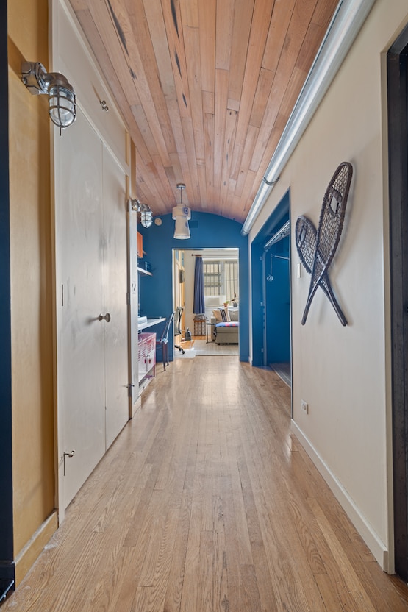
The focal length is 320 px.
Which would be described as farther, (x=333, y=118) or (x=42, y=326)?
(x=333, y=118)

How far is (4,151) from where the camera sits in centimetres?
120

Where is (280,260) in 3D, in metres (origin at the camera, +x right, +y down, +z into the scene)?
(1.29, -0.77, 5.29)

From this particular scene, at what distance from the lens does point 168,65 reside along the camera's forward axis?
2290mm

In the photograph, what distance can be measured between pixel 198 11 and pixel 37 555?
283 cm

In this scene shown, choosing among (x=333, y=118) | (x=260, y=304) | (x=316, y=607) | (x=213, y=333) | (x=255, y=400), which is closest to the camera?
(x=316, y=607)

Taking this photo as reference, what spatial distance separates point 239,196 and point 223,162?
0.93 metres

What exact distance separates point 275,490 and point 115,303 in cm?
172

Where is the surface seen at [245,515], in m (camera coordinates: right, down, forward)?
(0.21, 1.03, 1.56)

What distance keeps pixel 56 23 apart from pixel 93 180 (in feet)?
2.50

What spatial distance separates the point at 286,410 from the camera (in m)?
3.07

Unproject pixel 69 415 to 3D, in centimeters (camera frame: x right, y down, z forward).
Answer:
(-70, 57, 168)

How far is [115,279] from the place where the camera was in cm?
260

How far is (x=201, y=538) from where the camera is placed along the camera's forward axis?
1411mm

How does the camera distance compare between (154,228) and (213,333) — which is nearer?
(154,228)

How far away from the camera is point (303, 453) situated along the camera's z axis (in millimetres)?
2193

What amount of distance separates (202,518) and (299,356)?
1351 millimetres

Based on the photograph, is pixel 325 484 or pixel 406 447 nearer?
pixel 406 447

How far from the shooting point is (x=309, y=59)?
1861 millimetres

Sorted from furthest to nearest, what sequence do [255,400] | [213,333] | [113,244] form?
[213,333], [255,400], [113,244]

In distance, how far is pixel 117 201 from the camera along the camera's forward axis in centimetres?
267

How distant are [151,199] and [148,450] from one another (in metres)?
4.09

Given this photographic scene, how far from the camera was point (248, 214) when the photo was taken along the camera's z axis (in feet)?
15.7
